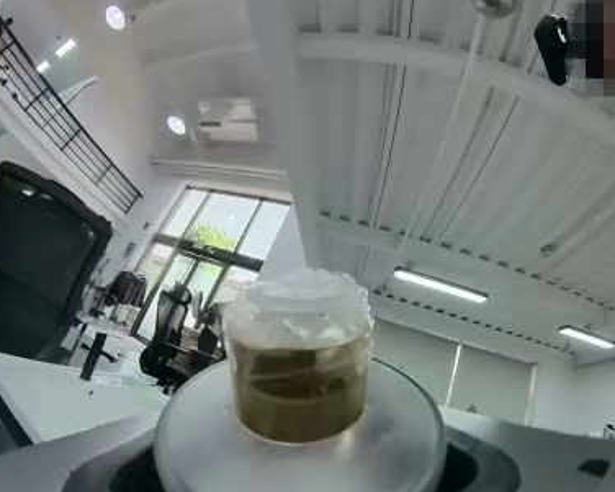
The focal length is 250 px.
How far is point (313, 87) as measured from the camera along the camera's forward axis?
1655 millimetres

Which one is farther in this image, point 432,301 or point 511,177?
point 432,301

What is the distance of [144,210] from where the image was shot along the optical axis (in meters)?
6.160

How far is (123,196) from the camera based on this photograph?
5914 mm

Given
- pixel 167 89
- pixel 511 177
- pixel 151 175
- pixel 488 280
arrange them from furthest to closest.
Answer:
pixel 151 175, pixel 167 89, pixel 488 280, pixel 511 177

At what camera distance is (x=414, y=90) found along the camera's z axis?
1460 mm

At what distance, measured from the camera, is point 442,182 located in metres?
1.951

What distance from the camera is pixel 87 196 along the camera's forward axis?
4.871 m

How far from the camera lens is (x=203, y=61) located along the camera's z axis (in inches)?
184.10

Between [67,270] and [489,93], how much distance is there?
2238 mm

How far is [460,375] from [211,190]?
7.213m

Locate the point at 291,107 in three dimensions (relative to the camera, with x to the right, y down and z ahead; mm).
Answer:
(-101, -970, 1641)

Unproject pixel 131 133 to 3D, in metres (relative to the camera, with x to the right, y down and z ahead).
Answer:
(-4.628, -3.188, 5.623)

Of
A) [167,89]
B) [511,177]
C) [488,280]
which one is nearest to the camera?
[511,177]

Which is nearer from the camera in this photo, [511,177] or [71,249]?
[71,249]

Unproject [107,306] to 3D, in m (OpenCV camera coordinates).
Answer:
(-4.855, 1.322, 4.836)

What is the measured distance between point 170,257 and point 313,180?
4782 millimetres

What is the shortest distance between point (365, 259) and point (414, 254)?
0.919m

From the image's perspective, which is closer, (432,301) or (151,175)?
(432,301)

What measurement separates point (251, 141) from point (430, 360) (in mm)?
6073

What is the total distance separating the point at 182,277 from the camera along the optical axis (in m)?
5.331

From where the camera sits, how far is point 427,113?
1.552m

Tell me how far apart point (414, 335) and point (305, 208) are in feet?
10.321
